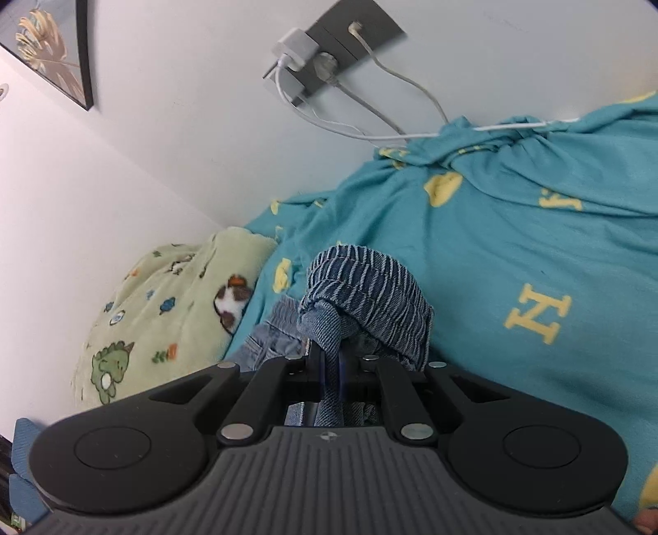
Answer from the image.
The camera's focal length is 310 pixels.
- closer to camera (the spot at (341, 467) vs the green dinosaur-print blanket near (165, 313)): The spot at (341, 467)
